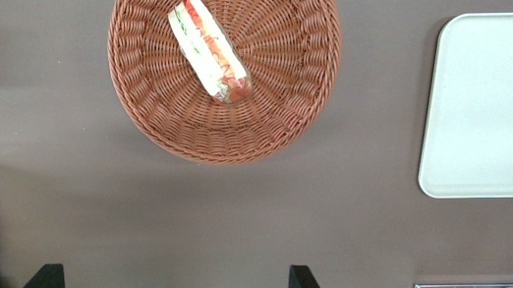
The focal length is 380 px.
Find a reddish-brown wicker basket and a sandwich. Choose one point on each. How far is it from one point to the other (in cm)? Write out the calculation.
Reddish-brown wicker basket: at (284, 103), depth ≈ 53.2 cm
Sandwich: at (207, 47), depth ≈ 43.7 cm
Gap across the image ≈ 11.9 cm
Depth gap = 53.2 - 43.7 = 9.5 cm
Total distance = sqrt(gap across the image^2 + depth gap^2) = sqrt(11.9^2 + 9.5^2) = 15.2 cm
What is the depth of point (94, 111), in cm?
55.9
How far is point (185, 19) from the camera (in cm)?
47.0
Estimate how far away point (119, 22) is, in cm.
46.9
